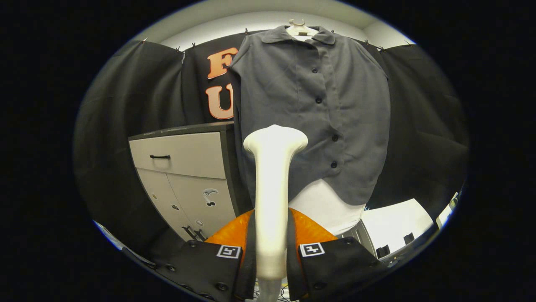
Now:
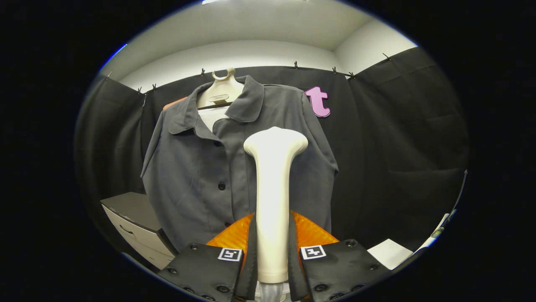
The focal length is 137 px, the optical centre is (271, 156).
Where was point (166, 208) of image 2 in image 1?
[252, 92]
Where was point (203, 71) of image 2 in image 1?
[247, 30]
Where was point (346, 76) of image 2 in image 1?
[378, 48]
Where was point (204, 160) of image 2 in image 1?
[300, 57]
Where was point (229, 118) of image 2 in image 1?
[315, 39]
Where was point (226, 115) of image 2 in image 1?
[312, 38]
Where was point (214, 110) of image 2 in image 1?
[300, 36]
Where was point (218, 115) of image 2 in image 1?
[305, 38]
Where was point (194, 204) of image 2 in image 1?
[288, 85]
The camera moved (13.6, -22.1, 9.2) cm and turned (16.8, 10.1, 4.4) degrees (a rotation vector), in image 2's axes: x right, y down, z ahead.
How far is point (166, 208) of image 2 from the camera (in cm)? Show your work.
In image 1: (252, 92)
Lens distortion: too large to triangulate
Estimated depth ≈ 23.2 cm
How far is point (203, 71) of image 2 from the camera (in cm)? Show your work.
In image 1: (247, 30)
Lens distortion: too large to triangulate
Estimated depth ≈ 88.8 cm
